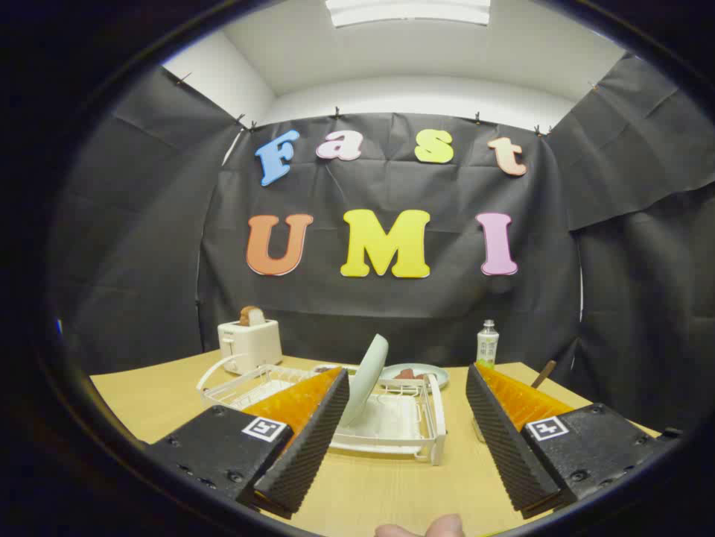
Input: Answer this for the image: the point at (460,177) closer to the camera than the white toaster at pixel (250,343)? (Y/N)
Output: N.
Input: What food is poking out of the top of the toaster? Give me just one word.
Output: Bread
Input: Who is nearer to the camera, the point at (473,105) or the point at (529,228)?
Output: The point at (529,228).
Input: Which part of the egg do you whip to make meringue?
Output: The egg white
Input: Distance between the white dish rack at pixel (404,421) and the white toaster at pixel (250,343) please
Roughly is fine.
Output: 17 inches.
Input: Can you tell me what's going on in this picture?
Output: A two-jawed gripper reaches over a wooden table holding a toaster, a dish rack, plates and a bottle, in front of a black backdrop with colourful letters spelling "Fast UMI".
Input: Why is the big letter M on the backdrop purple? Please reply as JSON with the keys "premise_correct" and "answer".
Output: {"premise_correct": false, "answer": "The letter M is yellow, not purple."}
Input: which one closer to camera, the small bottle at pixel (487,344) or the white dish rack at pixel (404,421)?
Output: The white dish rack.
